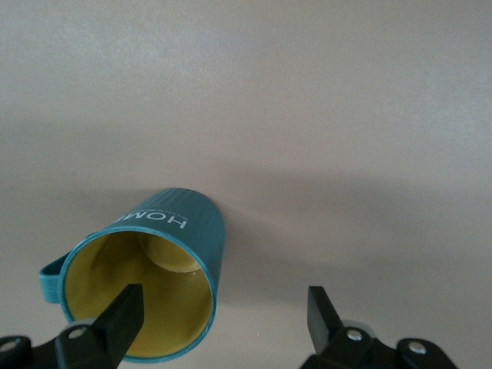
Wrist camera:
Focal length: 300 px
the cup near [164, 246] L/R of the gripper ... left
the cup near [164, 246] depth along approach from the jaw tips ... 9.1 centimeters
